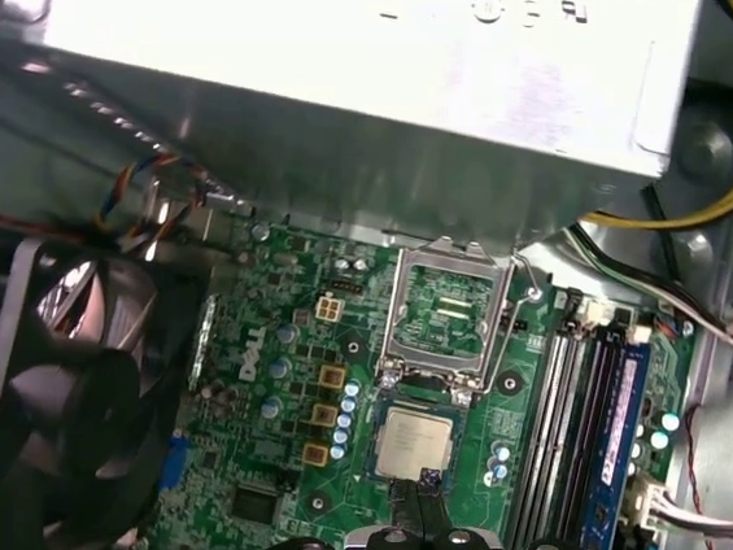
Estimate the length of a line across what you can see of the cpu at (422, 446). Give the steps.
Real size ≈ 3.4 cm
Endpoints: (378, 437), (450, 453)
Size in the image = √((450 − 378)² + (453 − 437)²) = 74 px
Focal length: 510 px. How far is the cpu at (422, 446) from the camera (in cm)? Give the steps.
Distance = focal length × real size ÷ size in the image = 510 × 3.4 ÷ 74 = 23.4 cm
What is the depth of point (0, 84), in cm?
12.4
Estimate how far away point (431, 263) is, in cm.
22.1
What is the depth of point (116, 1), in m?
0.105
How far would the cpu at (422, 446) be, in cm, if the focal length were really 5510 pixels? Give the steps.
Distance = focal length × real size ÷ size in the image = 5510 × 3.4 ÷ 74 = 253.2 cm
